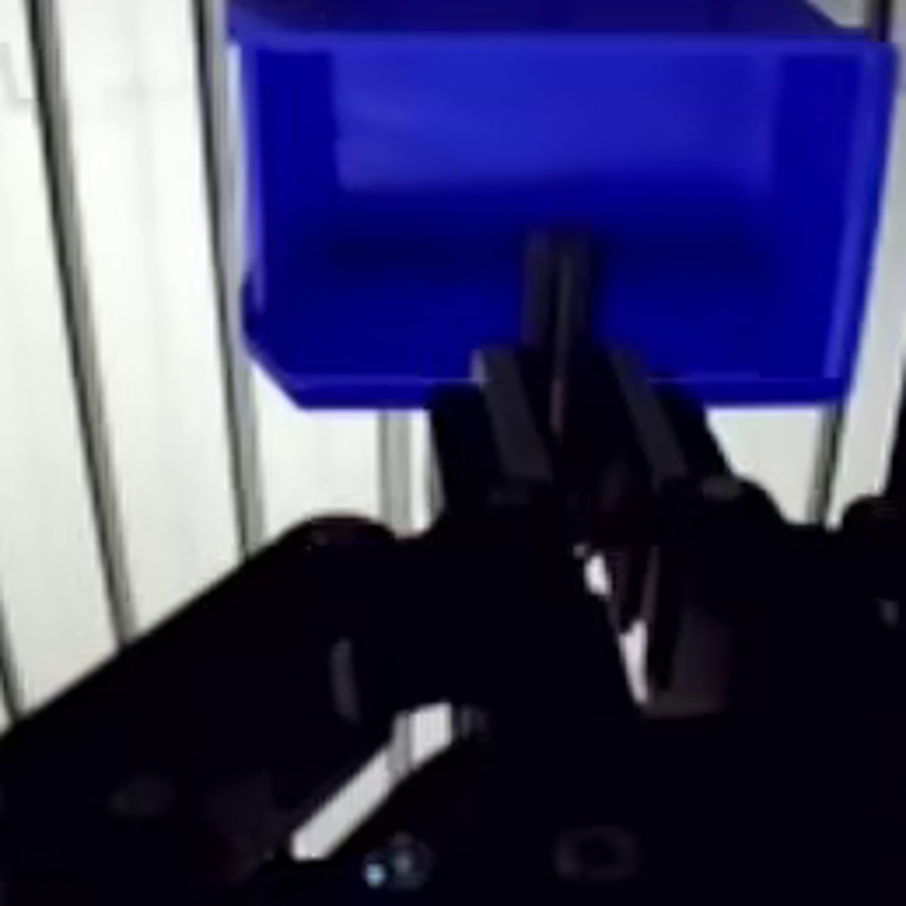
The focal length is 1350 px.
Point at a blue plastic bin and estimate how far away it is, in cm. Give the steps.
Pixel: (648, 117)
Endpoints: (250, 194), (879, 194)
Span in pixels = 879 - 250 = 629 px
Real span ≈ 17.0 cm
Depth = focal length * real span / span in pixels = 1350 * 17.0 / 629 = 36.5 cm
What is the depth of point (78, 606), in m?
0.48
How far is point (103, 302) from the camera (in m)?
0.42
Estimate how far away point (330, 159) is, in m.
0.40
